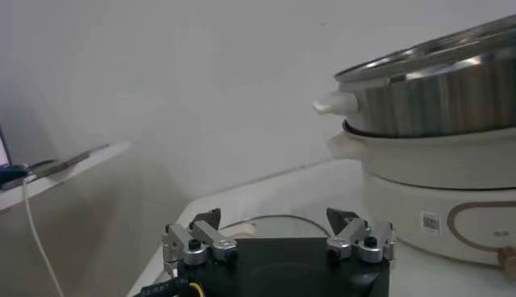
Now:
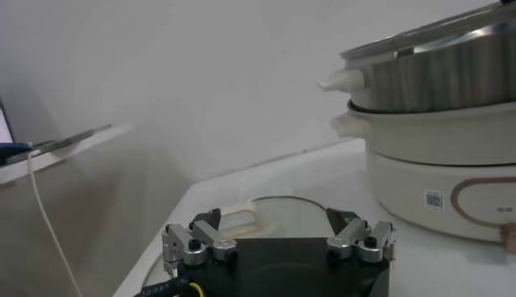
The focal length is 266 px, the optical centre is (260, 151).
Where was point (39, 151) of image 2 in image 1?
[35, 176]
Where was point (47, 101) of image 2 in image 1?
[45, 120]
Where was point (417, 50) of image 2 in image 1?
[409, 77]
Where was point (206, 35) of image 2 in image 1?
[203, 54]
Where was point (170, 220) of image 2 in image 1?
hidden
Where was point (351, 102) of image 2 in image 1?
[346, 122]
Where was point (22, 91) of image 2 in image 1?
[19, 111]
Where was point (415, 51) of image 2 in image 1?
[407, 77]
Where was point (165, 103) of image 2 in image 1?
[162, 121]
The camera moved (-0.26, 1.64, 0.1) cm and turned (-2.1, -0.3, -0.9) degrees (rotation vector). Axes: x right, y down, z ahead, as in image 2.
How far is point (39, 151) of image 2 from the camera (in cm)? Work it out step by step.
In image 1: (35, 176)
Lens distortion: small
Without the rotation = (35, 176) rotated by (2.1, 0.3, 0.9) degrees = (38, 163)
Shift in y = 163 - 151 = 12 px
Pixels from centre = 163 - 151 = 12 px
Depth = (focal length * move down - pixels from centre * move ahead) / shift = (266 * 1.64 - 12 * 0.1) / 12 = (436.24 - 1.2) / 12 = 435.04 / 12 = 36.3 cm
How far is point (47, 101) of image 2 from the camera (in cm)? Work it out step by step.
In image 1: (45, 120)
Lens distortion: small
Without the rotation = (45, 120) rotated by (2.1, 0.3, 0.9) degrees = (47, 107)
Shift in y = 107 - 101 = 6 px, too small to triangulate
Estimated depth ≈ 70.0 cm
